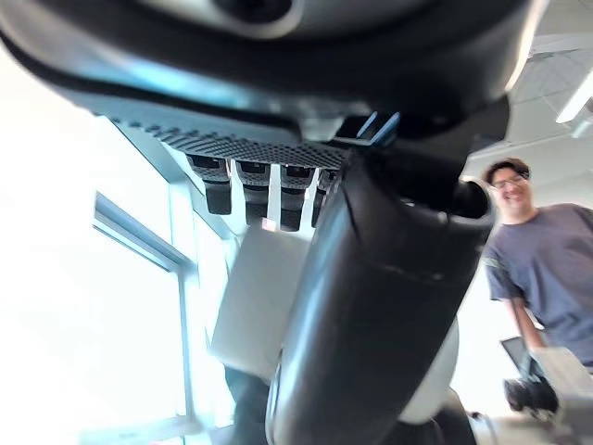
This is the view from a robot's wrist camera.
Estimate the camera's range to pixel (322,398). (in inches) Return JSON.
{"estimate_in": 3.2}
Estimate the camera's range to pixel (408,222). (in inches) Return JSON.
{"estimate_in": 2.0}
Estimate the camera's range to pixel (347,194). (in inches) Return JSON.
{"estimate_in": 2.3}
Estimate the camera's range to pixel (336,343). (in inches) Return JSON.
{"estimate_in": 2.6}
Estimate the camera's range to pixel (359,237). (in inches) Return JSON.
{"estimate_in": 2.2}
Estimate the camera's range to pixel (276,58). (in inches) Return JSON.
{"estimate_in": 1.7}
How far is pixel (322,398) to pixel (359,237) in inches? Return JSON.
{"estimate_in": 2.1}
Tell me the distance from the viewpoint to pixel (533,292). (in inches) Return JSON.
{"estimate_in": 45.9}
